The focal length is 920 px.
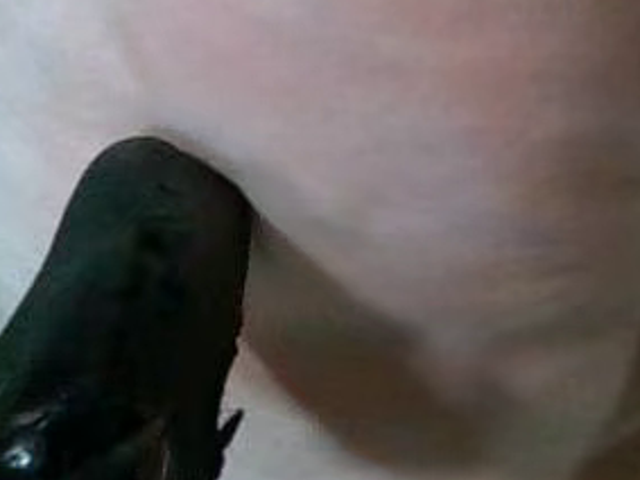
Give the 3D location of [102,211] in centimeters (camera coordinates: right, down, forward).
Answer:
(-1.8, -0.2, 7.8)

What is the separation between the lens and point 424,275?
91 millimetres

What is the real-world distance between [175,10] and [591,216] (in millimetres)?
43

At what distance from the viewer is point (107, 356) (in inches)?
2.64

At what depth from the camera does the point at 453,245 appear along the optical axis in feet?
0.285

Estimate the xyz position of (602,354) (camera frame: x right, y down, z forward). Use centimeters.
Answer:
(3.0, 1.2, 9.9)

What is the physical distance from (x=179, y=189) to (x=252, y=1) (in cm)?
1.7

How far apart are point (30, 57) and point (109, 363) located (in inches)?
2.10

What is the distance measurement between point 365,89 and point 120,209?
22 millimetres

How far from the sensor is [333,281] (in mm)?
95

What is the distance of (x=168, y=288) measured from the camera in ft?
0.241

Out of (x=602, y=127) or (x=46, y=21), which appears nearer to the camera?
(x=602, y=127)

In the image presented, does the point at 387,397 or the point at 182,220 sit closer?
the point at 182,220

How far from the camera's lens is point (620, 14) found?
2.81 inches

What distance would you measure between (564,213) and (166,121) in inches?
1.61

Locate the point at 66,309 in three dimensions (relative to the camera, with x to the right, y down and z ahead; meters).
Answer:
(-0.018, 0.005, 0.069)

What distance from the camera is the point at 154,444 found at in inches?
2.65

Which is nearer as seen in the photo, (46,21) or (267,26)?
(267,26)

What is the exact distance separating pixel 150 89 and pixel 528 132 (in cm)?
3.9

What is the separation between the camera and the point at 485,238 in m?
0.085

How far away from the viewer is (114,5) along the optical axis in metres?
0.092
